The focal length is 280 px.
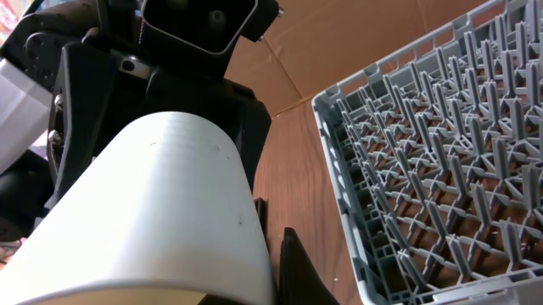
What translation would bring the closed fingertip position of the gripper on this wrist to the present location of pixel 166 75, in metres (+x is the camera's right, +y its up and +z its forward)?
(-0.053, 0.074, 0.047)

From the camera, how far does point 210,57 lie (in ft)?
0.493

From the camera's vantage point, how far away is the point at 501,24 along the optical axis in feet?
1.726

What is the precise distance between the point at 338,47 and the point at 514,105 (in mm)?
454

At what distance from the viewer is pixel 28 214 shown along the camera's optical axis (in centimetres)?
30.9

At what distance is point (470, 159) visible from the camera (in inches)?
16.75

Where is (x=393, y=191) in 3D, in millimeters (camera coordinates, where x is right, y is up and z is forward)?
(210, -67, 464)

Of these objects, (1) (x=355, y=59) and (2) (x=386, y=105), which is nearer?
(2) (x=386, y=105)

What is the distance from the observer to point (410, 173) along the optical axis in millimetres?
455

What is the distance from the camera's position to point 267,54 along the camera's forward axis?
2.595ft

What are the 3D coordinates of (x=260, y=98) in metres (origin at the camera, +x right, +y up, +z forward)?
(-0.026, 0.168, 0.879)

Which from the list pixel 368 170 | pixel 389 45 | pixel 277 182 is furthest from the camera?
pixel 389 45

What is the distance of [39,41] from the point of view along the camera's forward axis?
0.183m

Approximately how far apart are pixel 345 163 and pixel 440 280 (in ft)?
0.859

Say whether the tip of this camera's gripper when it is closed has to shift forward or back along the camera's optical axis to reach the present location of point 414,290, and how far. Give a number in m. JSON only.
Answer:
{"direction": "back", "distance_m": 0.036}

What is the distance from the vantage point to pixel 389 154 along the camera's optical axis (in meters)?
0.521

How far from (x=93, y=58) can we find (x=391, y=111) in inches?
22.71

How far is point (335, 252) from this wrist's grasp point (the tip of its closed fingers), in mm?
407

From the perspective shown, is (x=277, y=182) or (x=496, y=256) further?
(x=277, y=182)

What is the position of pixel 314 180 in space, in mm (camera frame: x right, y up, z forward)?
(100, -63, 609)

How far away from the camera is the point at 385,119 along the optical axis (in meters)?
0.590

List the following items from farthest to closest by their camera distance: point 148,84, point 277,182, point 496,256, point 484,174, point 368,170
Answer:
point 277,182 > point 368,170 > point 484,174 > point 496,256 > point 148,84

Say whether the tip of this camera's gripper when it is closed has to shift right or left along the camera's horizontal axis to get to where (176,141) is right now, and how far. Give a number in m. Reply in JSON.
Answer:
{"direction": "left", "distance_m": 0.029}

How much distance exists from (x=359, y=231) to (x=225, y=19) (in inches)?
13.91

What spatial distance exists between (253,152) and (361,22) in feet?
2.371

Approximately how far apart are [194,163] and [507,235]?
15.40 inches

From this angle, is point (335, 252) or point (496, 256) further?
point (335, 252)
